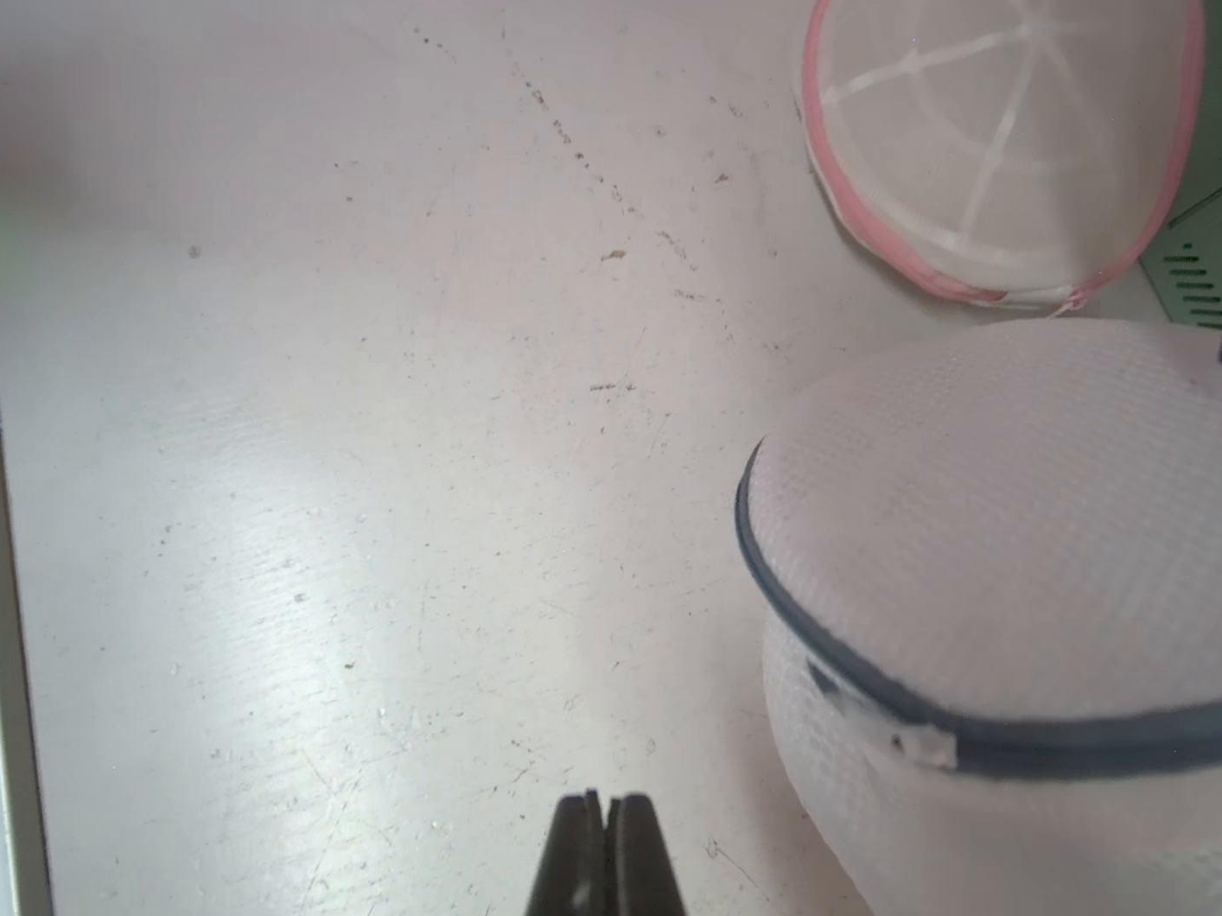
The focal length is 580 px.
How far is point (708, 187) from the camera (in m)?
0.26
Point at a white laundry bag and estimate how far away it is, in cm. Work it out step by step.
Location: (999, 104)
Edge pixels: (808, 144), (1189, 144)
Apparent size = 1189 - 808 = 381 px
Physical size ≈ 14.2 cm
Depth = focal length · physical size / apparent size = 580 · 14.2 / 381 = 21.6 cm
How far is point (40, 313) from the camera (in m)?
0.21
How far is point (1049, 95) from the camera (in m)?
0.21
